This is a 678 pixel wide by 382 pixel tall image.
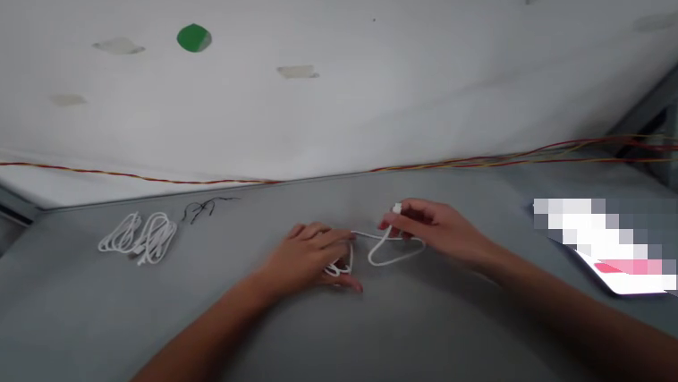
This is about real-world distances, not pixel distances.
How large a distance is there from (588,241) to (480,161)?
0.243 m

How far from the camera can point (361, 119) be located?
44.4 centimetres

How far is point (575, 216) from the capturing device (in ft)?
1.944

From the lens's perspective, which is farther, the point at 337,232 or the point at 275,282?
the point at 337,232

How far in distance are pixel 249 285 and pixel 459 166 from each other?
44.6 cm

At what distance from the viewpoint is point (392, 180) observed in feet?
1.829

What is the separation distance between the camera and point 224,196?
20.93 inches

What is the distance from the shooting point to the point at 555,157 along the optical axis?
583mm

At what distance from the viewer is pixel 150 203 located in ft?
1.727

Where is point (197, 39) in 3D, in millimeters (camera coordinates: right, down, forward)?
(-161, -231, 285)

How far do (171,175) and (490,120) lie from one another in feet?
1.814

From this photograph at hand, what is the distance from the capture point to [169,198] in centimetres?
52.8

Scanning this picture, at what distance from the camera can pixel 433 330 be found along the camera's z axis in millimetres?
413

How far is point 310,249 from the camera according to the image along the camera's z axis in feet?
1.228

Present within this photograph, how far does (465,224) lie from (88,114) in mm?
539

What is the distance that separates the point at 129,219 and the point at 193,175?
0.523ft

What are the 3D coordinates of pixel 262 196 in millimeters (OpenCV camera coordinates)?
(-148, 14, 533)

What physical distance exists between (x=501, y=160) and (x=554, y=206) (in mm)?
180

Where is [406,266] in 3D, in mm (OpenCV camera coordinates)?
(92, 139, 446)
